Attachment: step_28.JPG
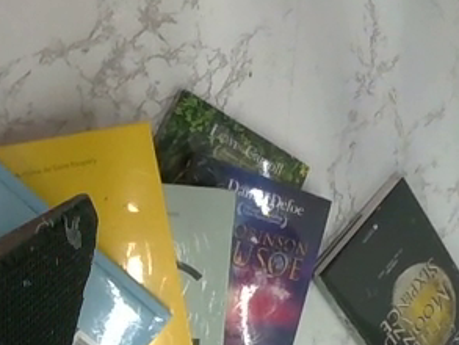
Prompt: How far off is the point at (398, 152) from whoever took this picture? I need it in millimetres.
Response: The depth is 668 millimeters.

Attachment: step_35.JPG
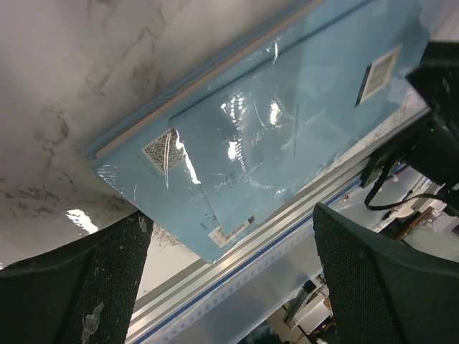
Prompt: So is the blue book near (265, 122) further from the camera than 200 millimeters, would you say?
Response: no

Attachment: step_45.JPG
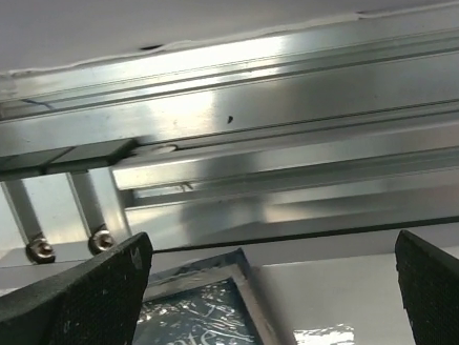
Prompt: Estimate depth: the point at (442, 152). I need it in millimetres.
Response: It's 134 millimeters away.

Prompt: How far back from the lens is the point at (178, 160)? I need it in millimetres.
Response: Looks like 147 millimeters.

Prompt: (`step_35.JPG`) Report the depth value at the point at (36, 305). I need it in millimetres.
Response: 62 millimeters.

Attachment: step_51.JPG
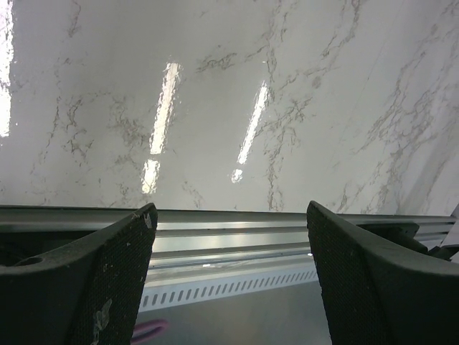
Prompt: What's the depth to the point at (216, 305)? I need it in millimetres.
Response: The depth is 399 millimeters.

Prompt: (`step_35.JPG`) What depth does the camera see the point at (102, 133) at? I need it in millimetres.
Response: It's roughly 103 millimeters from the lens.

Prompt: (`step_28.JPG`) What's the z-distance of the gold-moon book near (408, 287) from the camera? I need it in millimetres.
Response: Depth: 655 millimeters.

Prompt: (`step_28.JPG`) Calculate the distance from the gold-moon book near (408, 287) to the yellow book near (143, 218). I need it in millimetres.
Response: Around 329 millimeters, point to point.

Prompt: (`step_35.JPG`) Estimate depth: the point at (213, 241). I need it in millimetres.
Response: Looks like 195 millimeters.

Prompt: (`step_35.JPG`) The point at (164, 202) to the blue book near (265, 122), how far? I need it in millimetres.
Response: Estimated: 63 millimeters.

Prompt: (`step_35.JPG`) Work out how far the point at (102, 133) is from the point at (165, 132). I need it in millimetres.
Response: Close to 23 millimeters.

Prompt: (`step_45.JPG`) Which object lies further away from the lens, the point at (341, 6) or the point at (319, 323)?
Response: The farther one is the point at (319, 323).

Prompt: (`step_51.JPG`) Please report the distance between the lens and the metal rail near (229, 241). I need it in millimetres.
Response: It's roughly 356 millimeters from the lens.

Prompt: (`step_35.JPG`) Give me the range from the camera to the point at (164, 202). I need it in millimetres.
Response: Its depth is about 134 millimeters.

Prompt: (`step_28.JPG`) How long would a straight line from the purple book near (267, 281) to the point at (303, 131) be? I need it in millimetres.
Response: Approximately 151 millimeters.

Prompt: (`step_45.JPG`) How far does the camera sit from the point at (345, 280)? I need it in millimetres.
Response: That's 154 millimeters.

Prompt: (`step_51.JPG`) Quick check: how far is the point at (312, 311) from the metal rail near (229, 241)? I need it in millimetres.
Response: Close to 313 millimeters.

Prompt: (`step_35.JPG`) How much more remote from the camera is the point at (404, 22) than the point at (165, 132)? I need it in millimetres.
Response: About 54 millimeters further away.

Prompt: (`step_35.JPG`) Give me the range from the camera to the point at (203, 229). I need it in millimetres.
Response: Somewhere near 175 millimeters.

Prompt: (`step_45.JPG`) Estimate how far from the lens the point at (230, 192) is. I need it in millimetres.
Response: That's 152 millimeters.

